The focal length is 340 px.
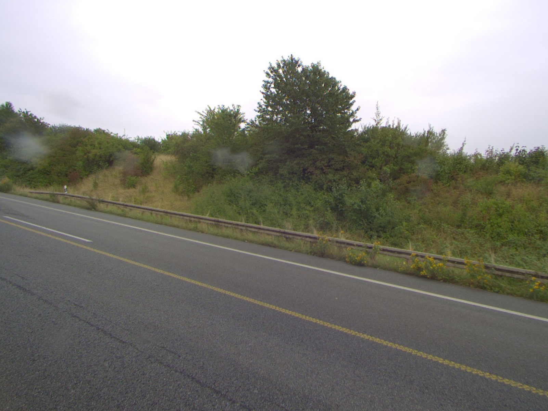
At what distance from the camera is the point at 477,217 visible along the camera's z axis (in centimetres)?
1582

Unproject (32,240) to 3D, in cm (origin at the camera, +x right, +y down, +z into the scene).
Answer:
(-600, 84, 884)

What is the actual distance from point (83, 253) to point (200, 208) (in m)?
11.9

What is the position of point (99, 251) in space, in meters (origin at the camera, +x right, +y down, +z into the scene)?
(-4.13, 1.07, 8.32)

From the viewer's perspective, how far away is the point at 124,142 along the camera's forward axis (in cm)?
4065

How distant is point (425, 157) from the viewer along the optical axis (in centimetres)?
1957

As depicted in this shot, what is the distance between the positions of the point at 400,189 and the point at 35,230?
17019 mm

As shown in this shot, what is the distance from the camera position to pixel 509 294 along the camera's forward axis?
937cm

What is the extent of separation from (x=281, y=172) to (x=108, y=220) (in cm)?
1050

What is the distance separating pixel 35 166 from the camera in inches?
1503

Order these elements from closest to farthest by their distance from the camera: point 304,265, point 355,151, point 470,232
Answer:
1. point 304,265
2. point 470,232
3. point 355,151

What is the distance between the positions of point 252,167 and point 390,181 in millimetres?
10046

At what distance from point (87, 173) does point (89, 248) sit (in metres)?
32.0

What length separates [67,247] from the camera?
330 inches

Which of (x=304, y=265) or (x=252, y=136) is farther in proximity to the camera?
(x=252, y=136)

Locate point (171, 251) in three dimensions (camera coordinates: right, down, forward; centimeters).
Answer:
(-289, 125, 973)

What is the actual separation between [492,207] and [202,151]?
21.2 metres

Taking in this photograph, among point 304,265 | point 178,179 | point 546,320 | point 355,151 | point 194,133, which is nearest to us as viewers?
point 546,320

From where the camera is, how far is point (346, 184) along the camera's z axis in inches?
812

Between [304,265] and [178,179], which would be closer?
[304,265]

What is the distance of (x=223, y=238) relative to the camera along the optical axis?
1510cm

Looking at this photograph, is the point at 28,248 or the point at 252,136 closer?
the point at 28,248

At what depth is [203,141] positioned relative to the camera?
3011 cm
